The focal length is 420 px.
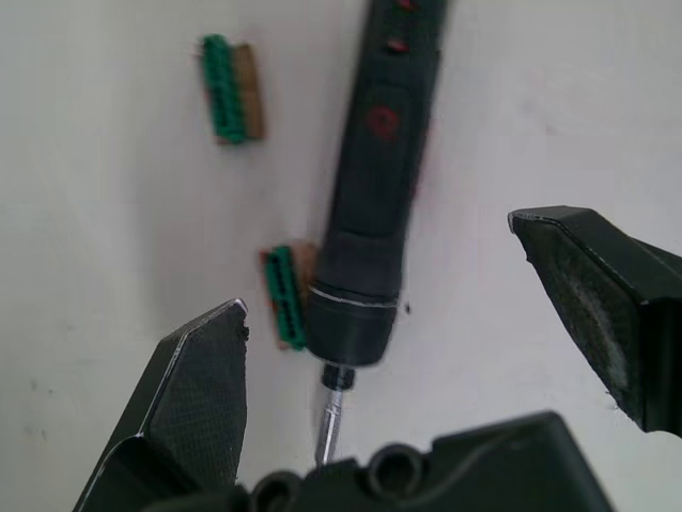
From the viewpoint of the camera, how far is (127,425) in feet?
0.21

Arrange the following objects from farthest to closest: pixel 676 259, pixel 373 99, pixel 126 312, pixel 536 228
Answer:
1. pixel 126 312
2. pixel 373 99
3. pixel 536 228
4. pixel 676 259

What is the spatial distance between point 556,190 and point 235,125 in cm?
12.7

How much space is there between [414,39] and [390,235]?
6.6 centimetres

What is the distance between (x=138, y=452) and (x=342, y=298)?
3.62 inches

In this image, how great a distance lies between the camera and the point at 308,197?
0.17 m

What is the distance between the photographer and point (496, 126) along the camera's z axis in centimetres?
16.0

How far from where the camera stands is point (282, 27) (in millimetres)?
163

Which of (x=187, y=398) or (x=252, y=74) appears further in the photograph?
(x=252, y=74)

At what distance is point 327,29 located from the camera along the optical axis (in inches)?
6.36

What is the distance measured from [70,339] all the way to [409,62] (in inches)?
7.47

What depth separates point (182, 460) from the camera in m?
0.07

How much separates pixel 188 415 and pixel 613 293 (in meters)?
0.07

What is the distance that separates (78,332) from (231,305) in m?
0.13

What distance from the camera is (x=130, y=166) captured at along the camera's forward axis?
0.18 m

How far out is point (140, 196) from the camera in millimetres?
181

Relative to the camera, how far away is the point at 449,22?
0.16m

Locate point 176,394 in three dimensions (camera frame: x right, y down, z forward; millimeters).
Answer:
(-28, 24, 72)

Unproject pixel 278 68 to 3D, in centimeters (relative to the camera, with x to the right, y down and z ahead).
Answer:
(-2.5, -7.5, 16.6)

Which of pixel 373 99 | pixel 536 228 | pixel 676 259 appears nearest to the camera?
pixel 676 259

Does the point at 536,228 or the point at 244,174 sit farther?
the point at 244,174

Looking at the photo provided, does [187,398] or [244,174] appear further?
[244,174]

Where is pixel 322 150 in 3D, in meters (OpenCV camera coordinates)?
(-0.008, -0.043, 0.169)
